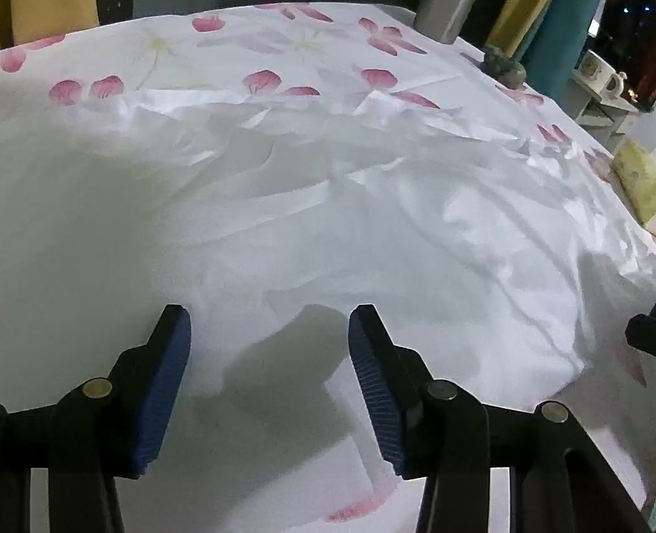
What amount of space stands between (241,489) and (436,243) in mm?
131

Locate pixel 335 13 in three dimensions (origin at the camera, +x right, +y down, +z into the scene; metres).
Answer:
(0.020, -0.325, 0.440)

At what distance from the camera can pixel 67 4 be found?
0.770ft

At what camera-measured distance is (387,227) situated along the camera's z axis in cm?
17.5

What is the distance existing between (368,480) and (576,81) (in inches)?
42.15

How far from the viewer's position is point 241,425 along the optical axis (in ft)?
0.373

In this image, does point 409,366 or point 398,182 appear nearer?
point 409,366

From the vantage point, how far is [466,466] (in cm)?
6.2

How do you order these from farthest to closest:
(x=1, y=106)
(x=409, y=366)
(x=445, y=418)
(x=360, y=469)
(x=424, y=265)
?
(x=1, y=106) > (x=424, y=265) > (x=360, y=469) > (x=409, y=366) > (x=445, y=418)

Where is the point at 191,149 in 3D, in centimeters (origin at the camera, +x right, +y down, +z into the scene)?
(-8.0, -6.8, 21.6)

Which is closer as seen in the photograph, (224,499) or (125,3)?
(224,499)

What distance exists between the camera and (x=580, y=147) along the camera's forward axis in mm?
404

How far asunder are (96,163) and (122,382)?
0.540 ft

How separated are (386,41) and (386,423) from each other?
0.449 meters

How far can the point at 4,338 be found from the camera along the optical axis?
11.7 cm

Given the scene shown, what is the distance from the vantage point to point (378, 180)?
197 mm

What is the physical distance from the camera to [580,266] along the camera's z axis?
215 millimetres
